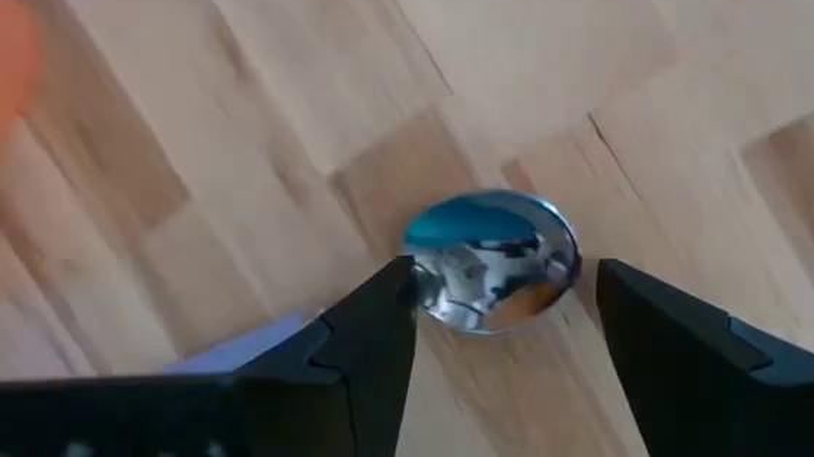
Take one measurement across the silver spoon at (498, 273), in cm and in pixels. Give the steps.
Real size ≈ 3.3 cm
Endpoints: (472, 192), (515, 325)
Apparent size = √((515 - 472)² + (325 - 192)²) = 140 px
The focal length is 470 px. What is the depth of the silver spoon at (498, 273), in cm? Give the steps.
Depth = focal length × real size / apparent size = 470 × 3.3 / 140 = 11.1 cm
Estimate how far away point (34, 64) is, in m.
0.149
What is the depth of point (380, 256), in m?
0.130
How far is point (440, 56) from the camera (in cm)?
11.3
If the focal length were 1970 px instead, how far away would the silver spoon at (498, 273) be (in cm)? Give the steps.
Depth = focal length × real size / apparent size = 1970 × 3.3 / 140 = 46.4 cm
